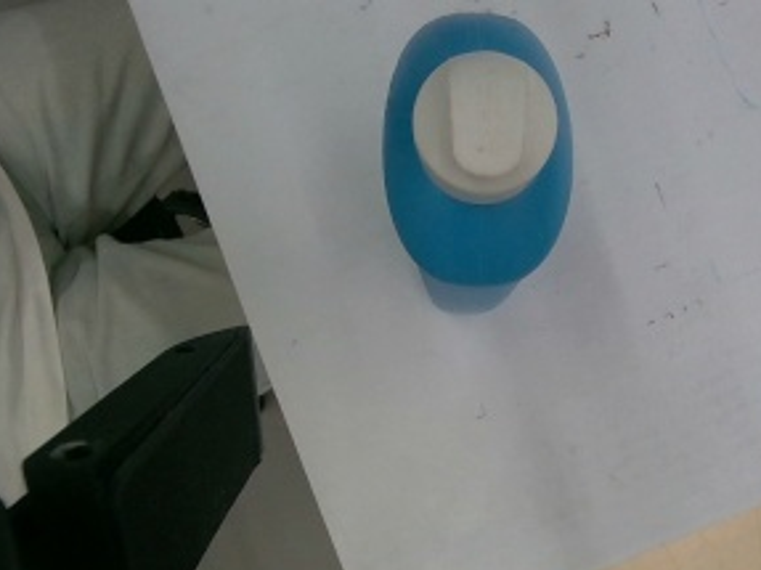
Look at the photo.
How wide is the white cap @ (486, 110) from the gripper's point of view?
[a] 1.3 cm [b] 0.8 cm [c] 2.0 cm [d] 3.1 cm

[d]

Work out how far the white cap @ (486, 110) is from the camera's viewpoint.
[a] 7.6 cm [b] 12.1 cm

[b]

